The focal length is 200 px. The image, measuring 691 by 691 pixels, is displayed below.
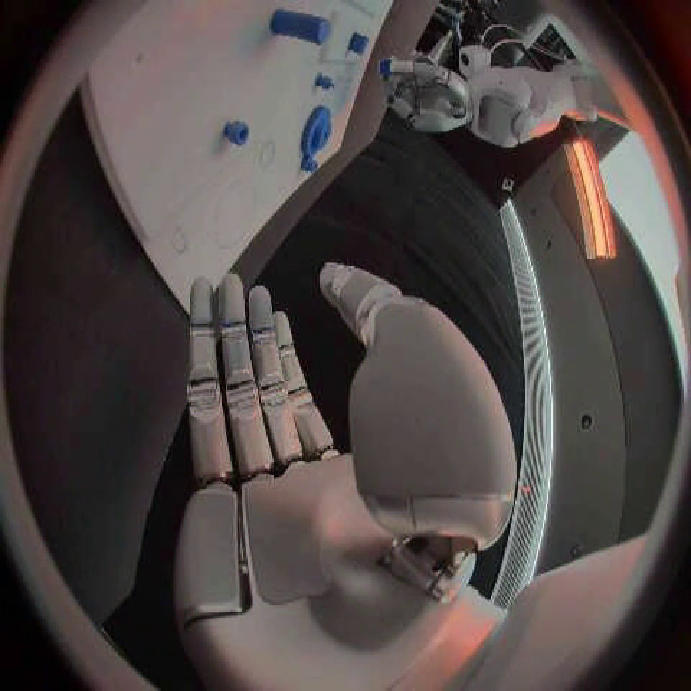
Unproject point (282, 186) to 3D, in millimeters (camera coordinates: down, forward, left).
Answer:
(-178, 231, 79)

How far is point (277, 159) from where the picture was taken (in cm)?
18.2

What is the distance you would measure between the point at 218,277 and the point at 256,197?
0.285 feet

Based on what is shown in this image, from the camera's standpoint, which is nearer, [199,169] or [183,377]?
[199,169]

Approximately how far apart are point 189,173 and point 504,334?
1.747 metres

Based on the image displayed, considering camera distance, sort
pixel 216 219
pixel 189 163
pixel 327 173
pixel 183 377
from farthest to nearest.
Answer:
pixel 327 173 → pixel 183 377 → pixel 216 219 → pixel 189 163

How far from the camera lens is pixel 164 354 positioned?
0.157 metres

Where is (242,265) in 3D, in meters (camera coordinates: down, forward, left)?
(-0.094, 0.257, 0.142)

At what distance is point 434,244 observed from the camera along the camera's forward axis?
105.0 cm

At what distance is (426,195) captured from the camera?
116.5 centimetres

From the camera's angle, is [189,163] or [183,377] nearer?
[189,163]

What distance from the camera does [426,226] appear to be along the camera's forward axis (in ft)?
3.489

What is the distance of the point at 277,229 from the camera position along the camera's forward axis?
309 mm

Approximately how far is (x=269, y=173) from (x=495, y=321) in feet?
5.136

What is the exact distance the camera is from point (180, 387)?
206 mm

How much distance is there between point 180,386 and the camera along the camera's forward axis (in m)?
0.205

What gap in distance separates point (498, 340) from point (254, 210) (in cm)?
155.4

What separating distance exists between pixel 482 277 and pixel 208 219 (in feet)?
5.386

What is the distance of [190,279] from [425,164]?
1878mm

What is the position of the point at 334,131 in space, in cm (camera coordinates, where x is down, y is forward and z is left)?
(-30.8, 27.0, 0.9)

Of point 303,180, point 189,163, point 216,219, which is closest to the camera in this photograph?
point 189,163

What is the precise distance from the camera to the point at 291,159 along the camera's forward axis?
0.210m
